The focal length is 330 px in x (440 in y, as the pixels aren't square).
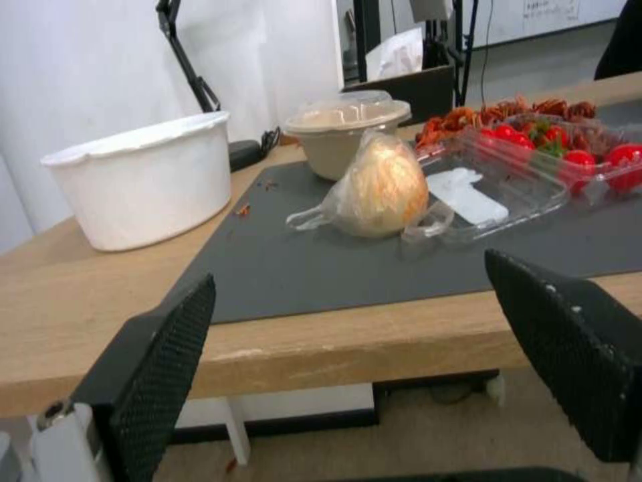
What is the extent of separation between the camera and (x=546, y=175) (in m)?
0.29

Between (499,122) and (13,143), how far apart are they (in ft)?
3.71

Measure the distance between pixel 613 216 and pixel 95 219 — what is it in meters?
0.50

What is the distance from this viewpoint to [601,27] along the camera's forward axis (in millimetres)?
2355

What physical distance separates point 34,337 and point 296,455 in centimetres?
93.0

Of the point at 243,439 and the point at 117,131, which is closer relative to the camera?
the point at 117,131

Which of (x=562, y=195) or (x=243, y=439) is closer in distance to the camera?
(x=562, y=195)

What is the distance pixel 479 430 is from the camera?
3.329 ft

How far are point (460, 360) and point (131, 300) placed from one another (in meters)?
0.27

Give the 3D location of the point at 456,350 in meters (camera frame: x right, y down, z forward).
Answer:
(0.076, 0.044, 0.182)

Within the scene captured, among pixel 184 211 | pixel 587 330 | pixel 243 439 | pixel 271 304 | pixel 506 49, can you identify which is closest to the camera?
pixel 587 330

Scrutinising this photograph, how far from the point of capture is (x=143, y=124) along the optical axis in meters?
0.81

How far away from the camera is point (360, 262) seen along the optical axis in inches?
10.28

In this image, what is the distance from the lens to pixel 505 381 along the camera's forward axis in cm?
113.6

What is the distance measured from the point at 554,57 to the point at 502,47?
40.9 cm

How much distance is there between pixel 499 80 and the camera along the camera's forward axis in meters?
2.51

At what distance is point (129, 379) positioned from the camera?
0.243ft

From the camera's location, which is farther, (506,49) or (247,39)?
(506,49)

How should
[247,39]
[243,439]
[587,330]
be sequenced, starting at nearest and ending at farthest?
1. [587,330]
2. [247,39]
3. [243,439]

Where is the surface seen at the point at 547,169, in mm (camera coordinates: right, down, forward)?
(201, -52, 285)

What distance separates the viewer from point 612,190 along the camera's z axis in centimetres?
25.9

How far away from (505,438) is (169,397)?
1.15 m

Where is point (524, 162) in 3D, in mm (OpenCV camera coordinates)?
(198, -61, 312)
